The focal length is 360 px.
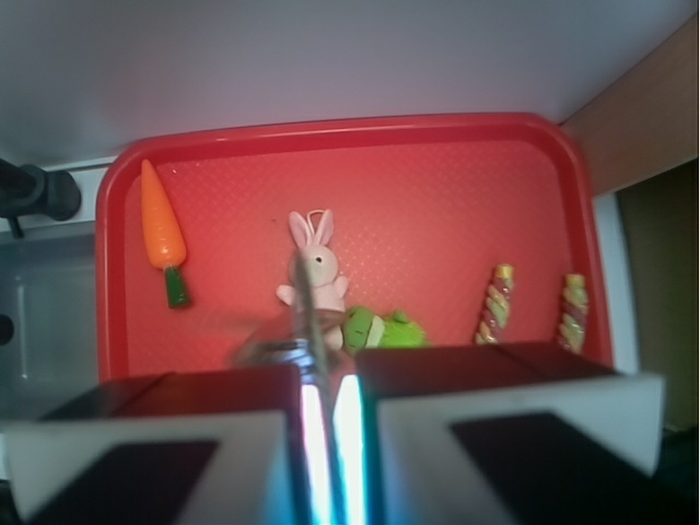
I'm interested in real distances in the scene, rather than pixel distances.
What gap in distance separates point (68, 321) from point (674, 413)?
0.509m

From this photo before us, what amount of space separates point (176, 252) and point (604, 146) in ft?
1.138

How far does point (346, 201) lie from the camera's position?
0.299m

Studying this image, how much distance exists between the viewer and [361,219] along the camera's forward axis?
29.7 centimetres

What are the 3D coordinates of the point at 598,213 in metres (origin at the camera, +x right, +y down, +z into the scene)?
(0.238, -0.048, 0.308)

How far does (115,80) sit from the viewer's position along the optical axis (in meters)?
0.216

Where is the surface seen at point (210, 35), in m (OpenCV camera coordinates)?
(-0.068, -0.129, 0.192)

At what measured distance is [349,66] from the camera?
0.231 m

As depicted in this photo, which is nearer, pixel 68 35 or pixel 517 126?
pixel 68 35

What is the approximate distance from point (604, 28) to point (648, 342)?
0.839ft

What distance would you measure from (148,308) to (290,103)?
0.636ft

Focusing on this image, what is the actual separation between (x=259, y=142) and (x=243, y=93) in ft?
0.161

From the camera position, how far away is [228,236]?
11.47 inches

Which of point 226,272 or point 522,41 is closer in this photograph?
point 522,41

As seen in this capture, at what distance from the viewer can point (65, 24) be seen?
167mm

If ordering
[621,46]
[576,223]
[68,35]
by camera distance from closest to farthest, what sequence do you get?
[68,35], [621,46], [576,223]

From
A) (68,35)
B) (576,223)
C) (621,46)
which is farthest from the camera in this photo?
(576,223)

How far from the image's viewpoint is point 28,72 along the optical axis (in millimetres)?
195

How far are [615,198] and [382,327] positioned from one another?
250 mm

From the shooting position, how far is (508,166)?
30.8cm

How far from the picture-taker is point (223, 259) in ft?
0.948

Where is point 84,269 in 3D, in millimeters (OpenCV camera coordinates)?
(-204, 2, 288)
